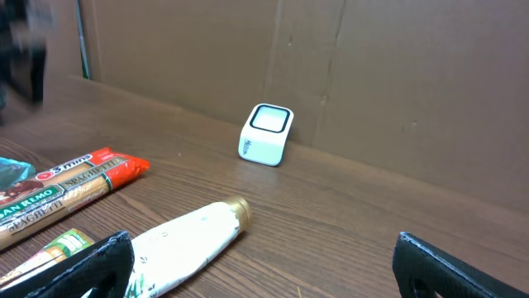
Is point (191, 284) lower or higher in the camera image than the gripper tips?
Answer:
lower
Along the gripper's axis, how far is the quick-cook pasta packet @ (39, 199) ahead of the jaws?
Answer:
~188 mm
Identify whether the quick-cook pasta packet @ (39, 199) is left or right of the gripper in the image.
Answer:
left
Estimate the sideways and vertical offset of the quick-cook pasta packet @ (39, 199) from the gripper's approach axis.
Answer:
266 mm to the left, then 116 mm down
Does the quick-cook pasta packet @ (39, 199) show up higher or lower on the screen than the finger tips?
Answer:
higher
